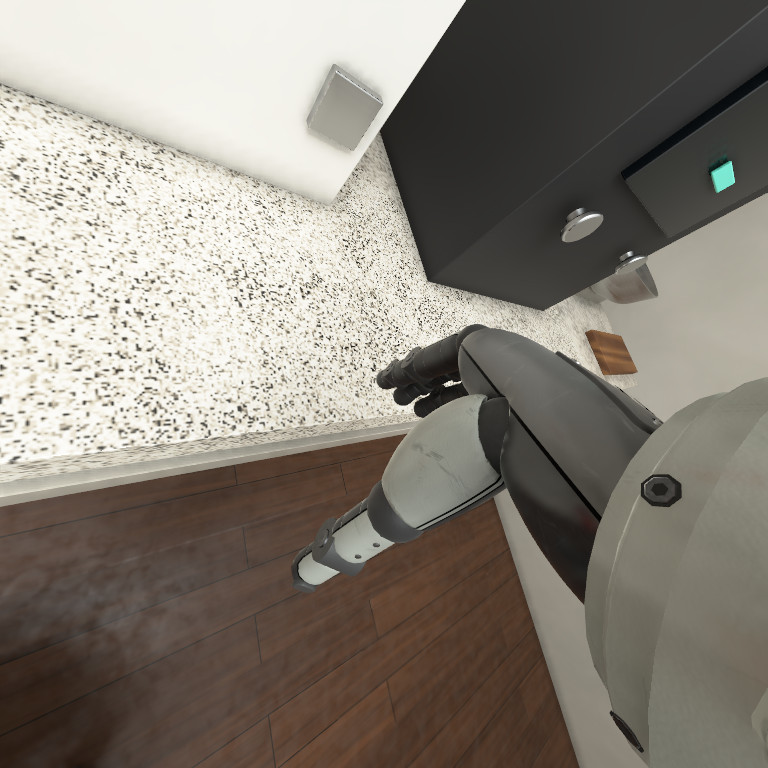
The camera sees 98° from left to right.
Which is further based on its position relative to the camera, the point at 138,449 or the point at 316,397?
the point at 316,397

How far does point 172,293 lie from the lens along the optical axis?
29.4 centimetres

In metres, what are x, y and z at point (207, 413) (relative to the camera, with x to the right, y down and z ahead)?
(-0.148, 0.025, 0.277)

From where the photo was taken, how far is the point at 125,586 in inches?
33.90

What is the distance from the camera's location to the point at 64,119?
0.949 feet

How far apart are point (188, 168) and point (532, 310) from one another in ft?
2.393

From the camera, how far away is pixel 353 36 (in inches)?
11.60

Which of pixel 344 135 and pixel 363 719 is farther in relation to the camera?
pixel 363 719

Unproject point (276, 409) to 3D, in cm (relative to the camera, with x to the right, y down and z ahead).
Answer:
(-10.3, 2.4, 31.6)

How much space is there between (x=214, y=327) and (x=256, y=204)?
179 mm

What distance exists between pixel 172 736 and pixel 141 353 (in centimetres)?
110.9

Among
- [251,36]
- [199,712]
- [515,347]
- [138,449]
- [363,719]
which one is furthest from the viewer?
[363,719]

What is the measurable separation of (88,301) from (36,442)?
4.32 inches

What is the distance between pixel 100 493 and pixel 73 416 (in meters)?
0.911

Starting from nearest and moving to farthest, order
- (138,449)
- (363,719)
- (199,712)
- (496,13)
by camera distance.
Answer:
(138,449)
(496,13)
(199,712)
(363,719)

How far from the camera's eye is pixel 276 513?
1.150 meters

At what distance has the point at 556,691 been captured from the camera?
166.2cm

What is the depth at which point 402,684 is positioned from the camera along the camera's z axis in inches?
47.69

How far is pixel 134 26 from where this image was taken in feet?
0.839

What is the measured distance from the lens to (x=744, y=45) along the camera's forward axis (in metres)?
0.298

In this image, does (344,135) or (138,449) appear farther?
(344,135)

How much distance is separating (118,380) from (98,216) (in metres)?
0.148

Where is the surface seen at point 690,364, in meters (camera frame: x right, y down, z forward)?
(1.159, -0.074, 1.249)
